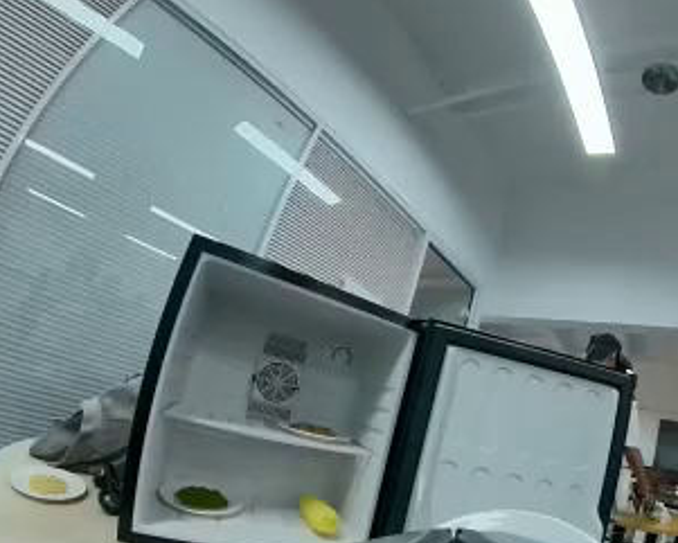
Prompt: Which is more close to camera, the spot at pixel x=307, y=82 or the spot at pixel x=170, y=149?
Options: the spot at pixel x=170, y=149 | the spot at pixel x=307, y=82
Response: the spot at pixel x=170, y=149

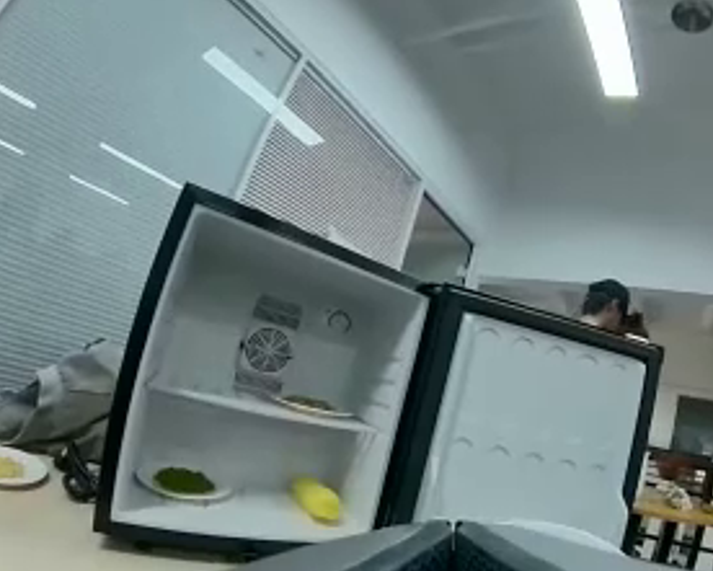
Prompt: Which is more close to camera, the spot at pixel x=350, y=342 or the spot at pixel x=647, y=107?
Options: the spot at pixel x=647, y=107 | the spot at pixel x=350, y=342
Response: the spot at pixel x=350, y=342

